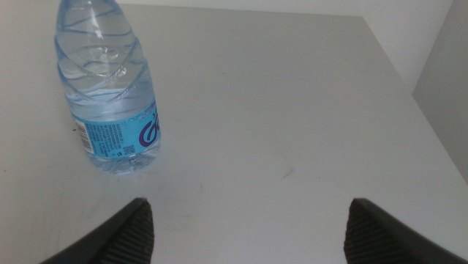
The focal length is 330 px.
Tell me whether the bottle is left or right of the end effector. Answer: left
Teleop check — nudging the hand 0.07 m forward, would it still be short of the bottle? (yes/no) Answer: yes
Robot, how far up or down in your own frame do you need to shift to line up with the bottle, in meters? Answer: up by 0.029
